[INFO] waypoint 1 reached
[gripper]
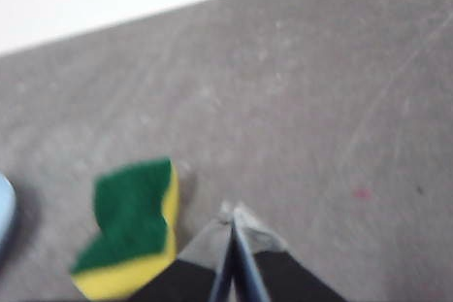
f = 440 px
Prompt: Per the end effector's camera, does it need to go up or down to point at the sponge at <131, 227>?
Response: down

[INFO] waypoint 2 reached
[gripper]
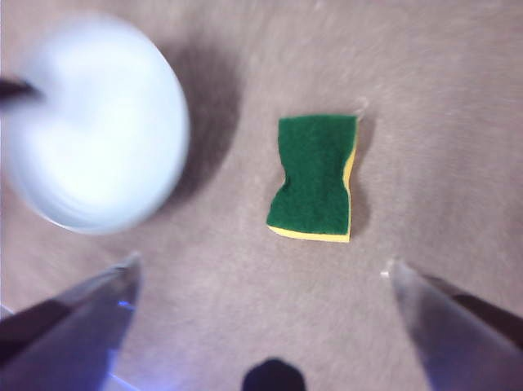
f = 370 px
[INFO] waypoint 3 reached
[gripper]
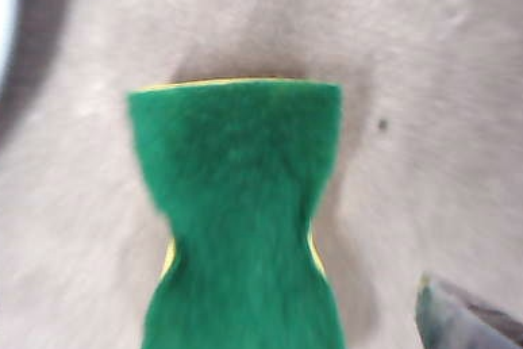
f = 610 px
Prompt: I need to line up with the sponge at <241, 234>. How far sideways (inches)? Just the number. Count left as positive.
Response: -0.4

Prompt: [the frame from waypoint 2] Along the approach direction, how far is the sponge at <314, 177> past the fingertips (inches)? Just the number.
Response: 6.6

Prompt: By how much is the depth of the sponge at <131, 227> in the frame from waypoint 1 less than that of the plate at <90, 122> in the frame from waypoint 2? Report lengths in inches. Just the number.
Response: 4.7

